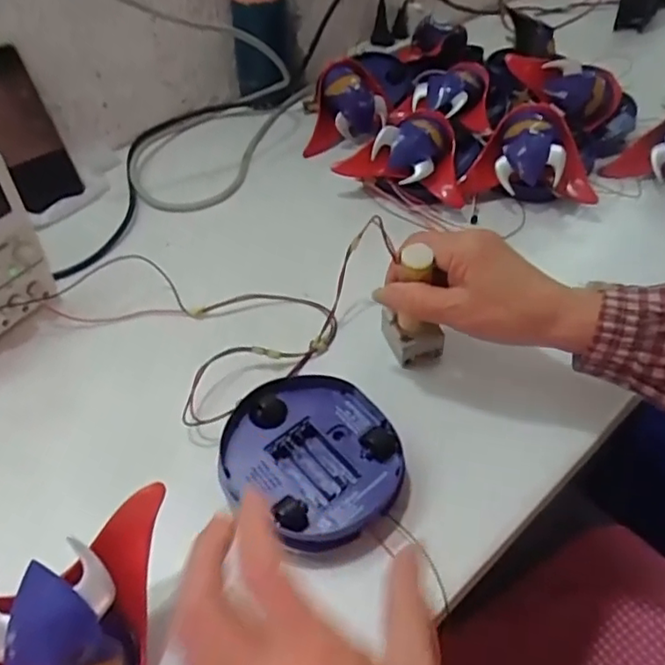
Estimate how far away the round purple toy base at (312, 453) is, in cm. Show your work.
Edge pixels: (217, 464), (405, 464)
Real span: about 11.8 cm
Apparent span = 405 - 217 = 188 px
Focal length: about 610 px
Distance from the camera = focal length * real span / apparent span = 610 * 11.8 / 188 = 38.3 cm
